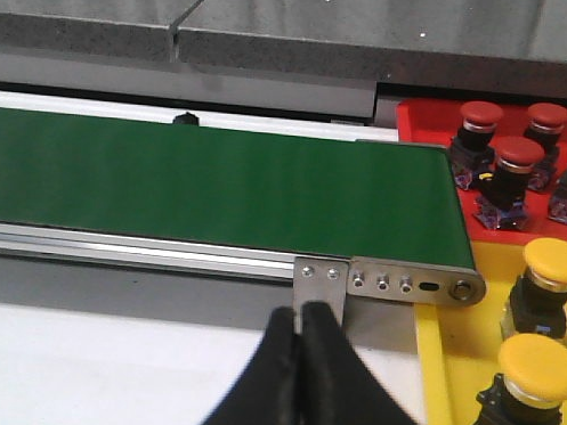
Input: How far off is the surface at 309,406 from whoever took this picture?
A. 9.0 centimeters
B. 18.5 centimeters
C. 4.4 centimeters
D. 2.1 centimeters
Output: A. 9.0 centimeters
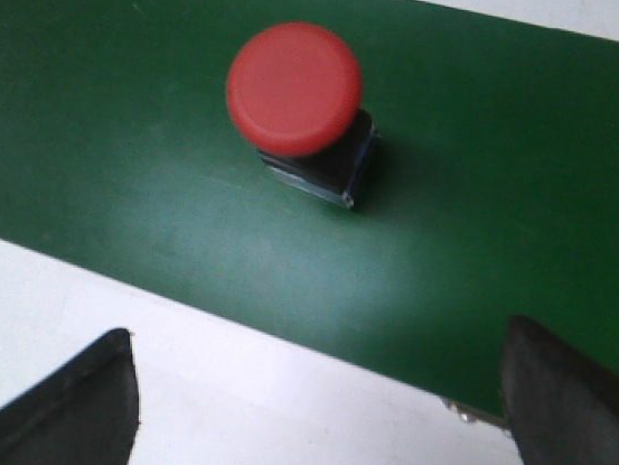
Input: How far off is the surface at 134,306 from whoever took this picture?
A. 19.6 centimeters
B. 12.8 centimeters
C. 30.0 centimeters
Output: C. 30.0 centimeters
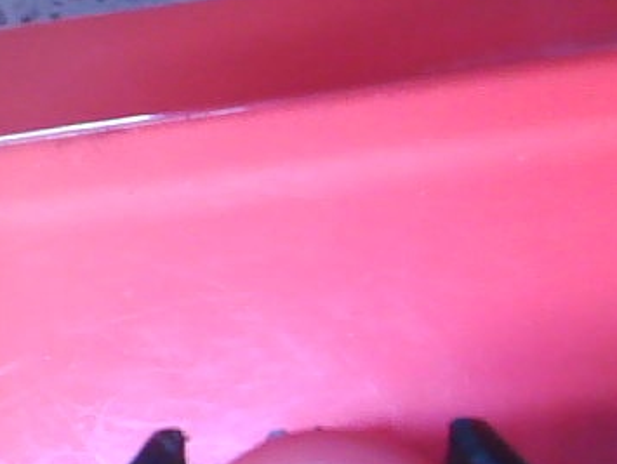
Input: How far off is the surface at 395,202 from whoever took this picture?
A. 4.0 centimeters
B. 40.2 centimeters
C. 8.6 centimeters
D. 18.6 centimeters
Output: D. 18.6 centimeters
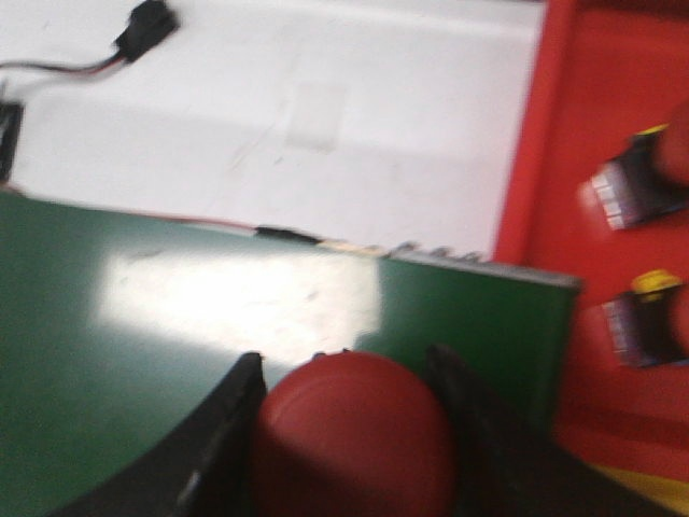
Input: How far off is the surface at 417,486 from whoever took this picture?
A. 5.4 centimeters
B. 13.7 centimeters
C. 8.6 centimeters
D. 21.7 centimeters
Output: C. 8.6 centimeters
